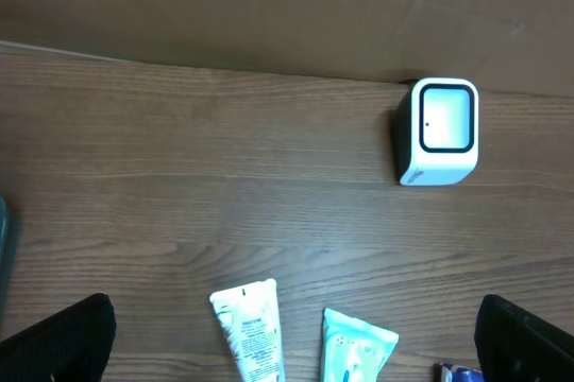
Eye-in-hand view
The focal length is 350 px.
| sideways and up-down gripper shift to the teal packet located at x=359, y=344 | 8.0 centimeters right, then 25.3 centimeters down |
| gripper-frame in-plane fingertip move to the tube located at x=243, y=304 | 5.0 centimeters left, then 20.9 centimeters down |
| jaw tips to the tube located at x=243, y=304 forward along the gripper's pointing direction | 21.9 centimeters |
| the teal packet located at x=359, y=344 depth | 38.8 centimeters |
